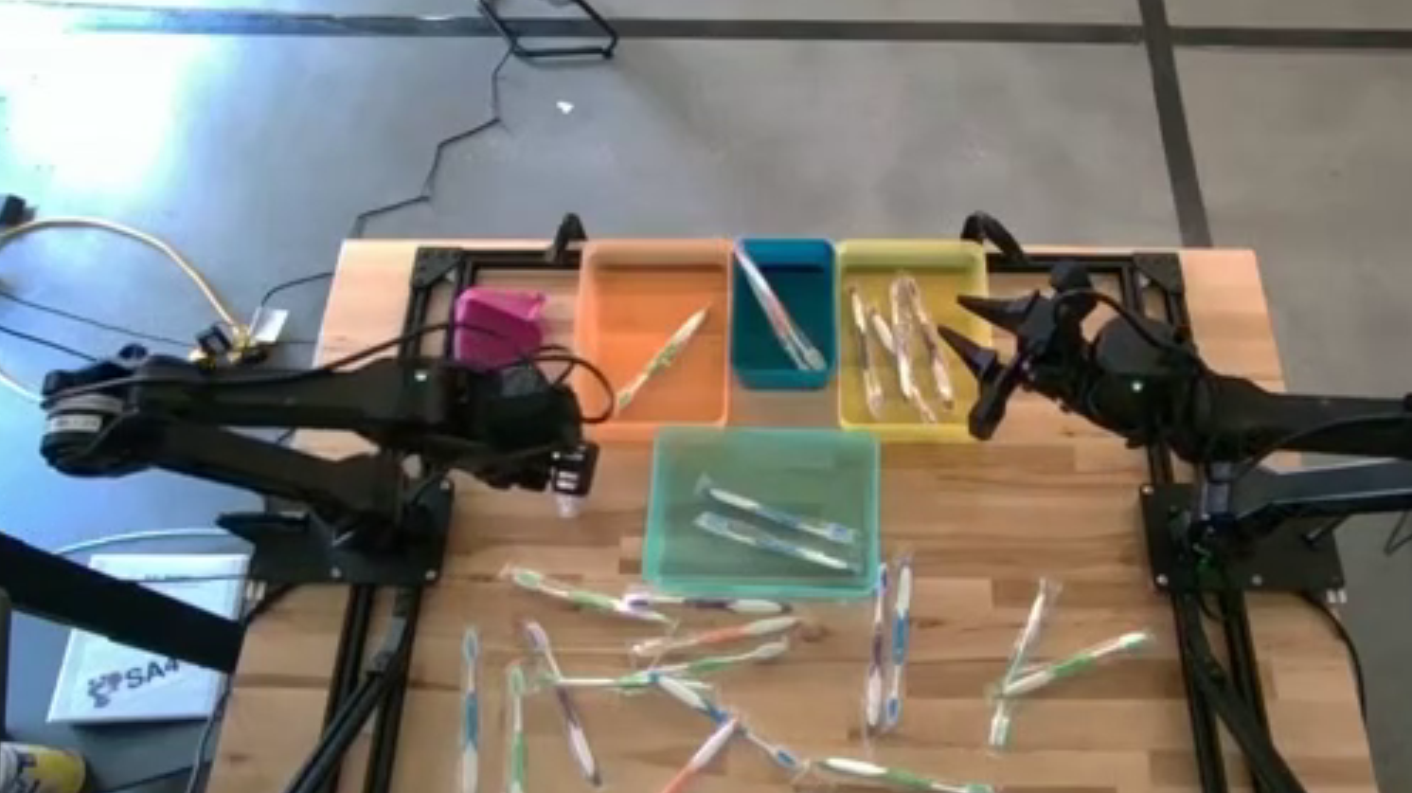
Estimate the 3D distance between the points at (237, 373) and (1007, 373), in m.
0.645
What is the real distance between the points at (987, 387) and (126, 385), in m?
0.720
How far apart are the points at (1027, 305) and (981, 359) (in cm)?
6.7
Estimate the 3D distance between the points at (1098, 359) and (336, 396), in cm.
64.8
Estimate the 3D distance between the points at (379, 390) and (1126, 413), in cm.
63.1
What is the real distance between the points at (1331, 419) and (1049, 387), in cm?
22.5
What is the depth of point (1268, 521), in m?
0.893
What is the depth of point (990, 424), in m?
0.816
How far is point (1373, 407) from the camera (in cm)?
73.1
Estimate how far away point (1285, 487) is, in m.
0.872
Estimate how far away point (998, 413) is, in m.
0.819
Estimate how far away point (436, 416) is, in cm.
72.9
